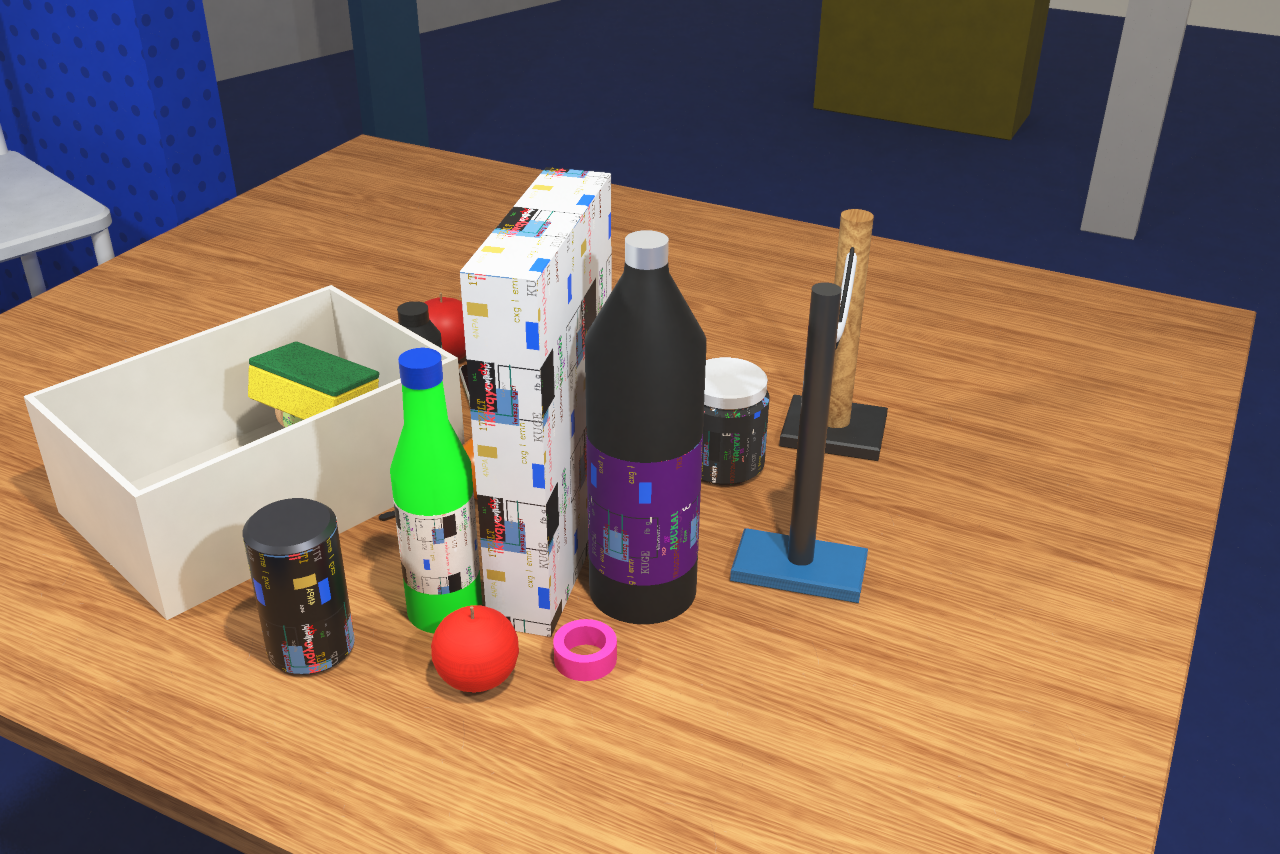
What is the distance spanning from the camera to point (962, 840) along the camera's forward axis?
32.34 inches

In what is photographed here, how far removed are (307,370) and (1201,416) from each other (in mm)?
872

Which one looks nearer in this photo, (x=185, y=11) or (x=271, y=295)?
(x=271, y=295)

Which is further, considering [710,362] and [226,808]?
[710,362]

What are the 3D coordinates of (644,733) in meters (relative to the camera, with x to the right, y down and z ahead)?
(0.003, 0.219, 0.898)

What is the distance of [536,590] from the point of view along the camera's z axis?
0.959 meters

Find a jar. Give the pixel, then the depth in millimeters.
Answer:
(734, 421), 1112 millimeters

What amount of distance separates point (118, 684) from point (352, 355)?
41.5 centimetres

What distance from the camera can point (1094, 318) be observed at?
143.8cm

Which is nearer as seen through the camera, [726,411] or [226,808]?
[226,808]

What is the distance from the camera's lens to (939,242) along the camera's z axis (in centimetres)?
308.1

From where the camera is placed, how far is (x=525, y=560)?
945 millimetres

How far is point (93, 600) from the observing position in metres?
1.015

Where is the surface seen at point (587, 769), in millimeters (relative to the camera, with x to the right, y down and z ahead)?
(-36, 237, 870)

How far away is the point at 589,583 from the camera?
3.353 ft

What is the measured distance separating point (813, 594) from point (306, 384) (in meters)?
0.470

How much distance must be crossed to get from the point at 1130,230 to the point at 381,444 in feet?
8.230

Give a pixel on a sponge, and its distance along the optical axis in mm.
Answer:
[306, 380], 1093 mm

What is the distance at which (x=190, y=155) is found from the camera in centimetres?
229.2
